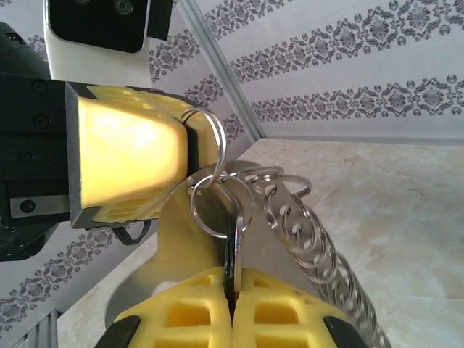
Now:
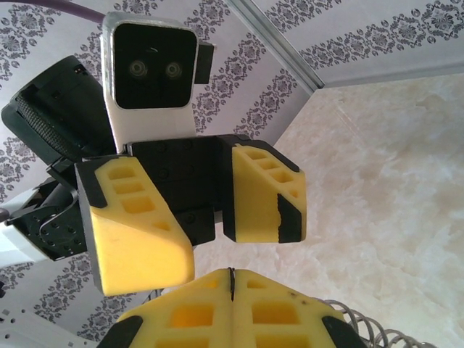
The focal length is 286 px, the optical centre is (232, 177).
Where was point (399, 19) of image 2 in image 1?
[338, 94]
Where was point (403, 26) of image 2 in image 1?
[339, 100]
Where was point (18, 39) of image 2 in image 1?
out of view
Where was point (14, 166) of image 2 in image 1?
out of view
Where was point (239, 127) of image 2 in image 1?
hidden
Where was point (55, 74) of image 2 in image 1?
moved
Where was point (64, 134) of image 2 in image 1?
moved
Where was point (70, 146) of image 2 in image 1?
moved
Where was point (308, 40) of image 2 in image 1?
[262, 94]
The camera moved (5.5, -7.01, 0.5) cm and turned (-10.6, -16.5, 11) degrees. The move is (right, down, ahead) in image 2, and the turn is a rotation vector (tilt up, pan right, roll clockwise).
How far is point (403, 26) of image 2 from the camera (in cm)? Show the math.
Match in image 1: (339, 100)
Lens distortion: small
Corrected for the turn = (339, 100) rotated by (10.6, 16.5, -11) degrees = (434, -14)
Parallax in y = -14 - 26 = -40 px
Pixels from centre = -14 - 177 = -191 px
Depth = (focal length * move down - pixels from centre * move ahead) / parallax = (286 * (-7.01) - (-191) * 0.5) / (-40) = (-2004.86 - (-95.5)) / (-40) = -1909.36 / (-40) = 47.7 cm
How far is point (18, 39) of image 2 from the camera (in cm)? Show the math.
Match in image 1: out of view, so can't triangulate
Depth ~ 59.7 cm
